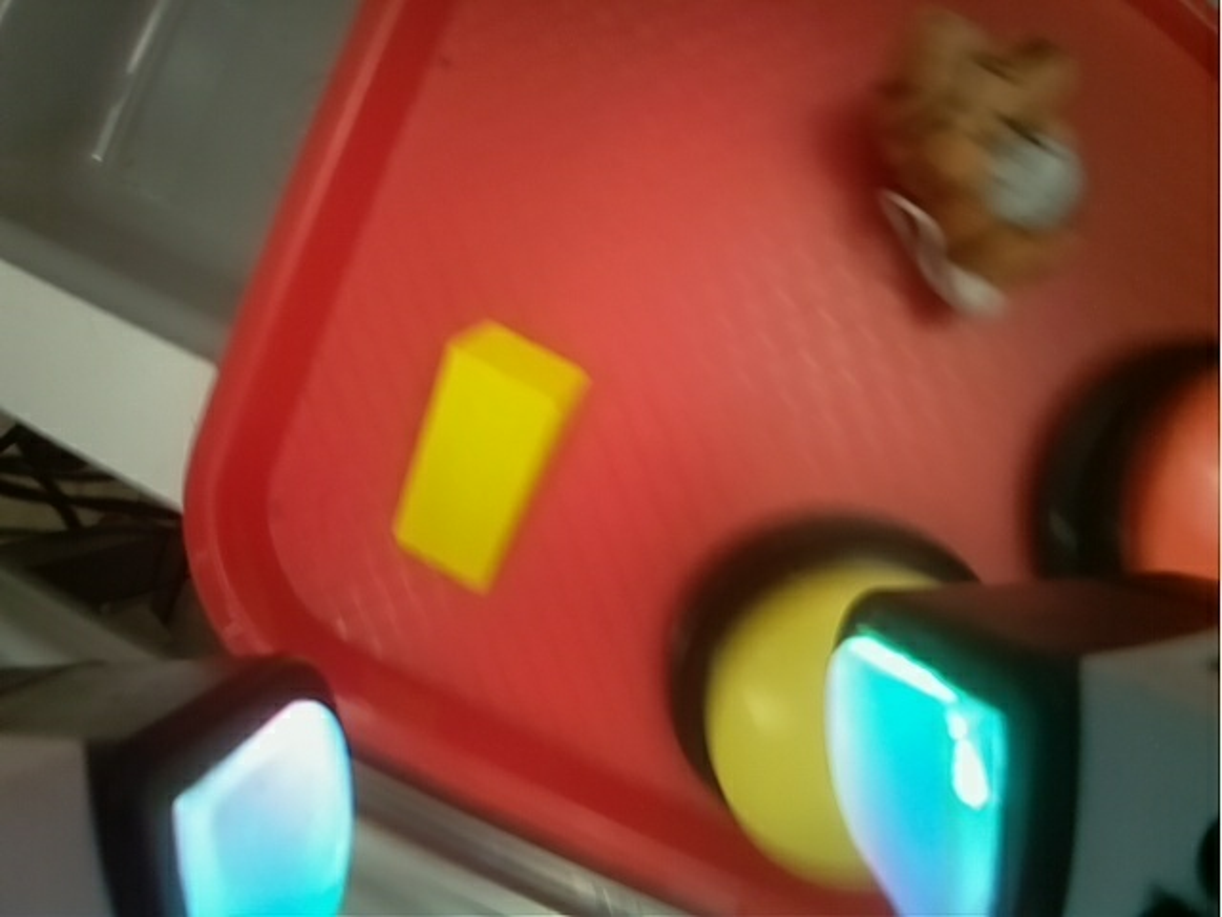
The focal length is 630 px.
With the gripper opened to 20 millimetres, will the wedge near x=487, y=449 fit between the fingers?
no
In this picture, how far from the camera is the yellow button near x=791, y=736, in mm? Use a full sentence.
Along the camera's viewing axis, the yellow button near x=791, y=736 is 131 millimetres out.
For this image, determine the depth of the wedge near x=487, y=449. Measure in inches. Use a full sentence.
Relative to the camera, the wedge near x=487, y=449 sits at a depth of 6 inches.
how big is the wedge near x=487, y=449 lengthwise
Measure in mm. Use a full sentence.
The real-world length of the wedge near x=487, y=449 comes to approximately 65 millimetres.
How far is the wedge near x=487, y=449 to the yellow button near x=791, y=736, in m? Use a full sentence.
Measured in 3D, the distance from the wedge near x=487, y=449 to the yellow button near x=791, y=736 is 0.09 metres.
